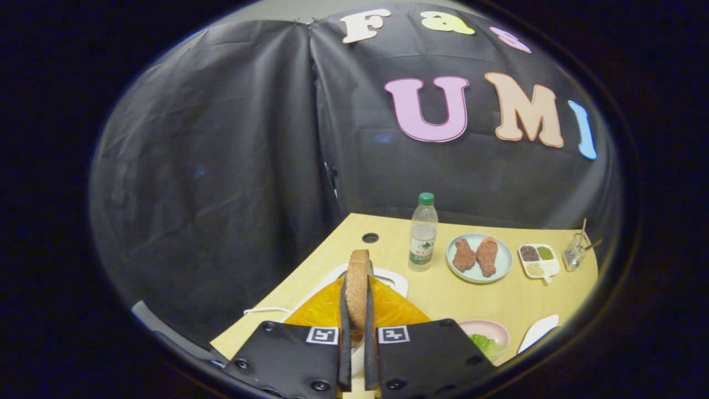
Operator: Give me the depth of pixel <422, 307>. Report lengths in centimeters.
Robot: 32.7
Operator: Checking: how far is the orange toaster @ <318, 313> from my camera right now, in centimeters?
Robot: 8.5
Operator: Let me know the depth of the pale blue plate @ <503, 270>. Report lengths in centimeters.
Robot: 35.0
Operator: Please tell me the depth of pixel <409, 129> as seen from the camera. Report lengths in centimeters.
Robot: 65.0
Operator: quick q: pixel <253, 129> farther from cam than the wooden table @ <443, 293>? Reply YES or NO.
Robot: YES
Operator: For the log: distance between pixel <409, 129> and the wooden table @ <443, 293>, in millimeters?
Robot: 661
